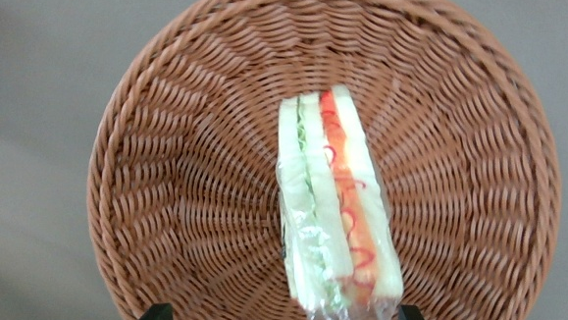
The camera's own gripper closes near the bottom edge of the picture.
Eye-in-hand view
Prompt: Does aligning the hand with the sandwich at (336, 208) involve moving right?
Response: yes

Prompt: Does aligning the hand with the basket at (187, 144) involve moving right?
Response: no

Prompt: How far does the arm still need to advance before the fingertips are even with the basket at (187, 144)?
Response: 12.6 cm

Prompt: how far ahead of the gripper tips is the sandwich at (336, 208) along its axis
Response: 2.7 cm

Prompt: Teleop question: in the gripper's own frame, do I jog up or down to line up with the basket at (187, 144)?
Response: up

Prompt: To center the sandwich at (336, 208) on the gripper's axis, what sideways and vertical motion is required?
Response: right by 2.2 cm, up by 3.9 cm

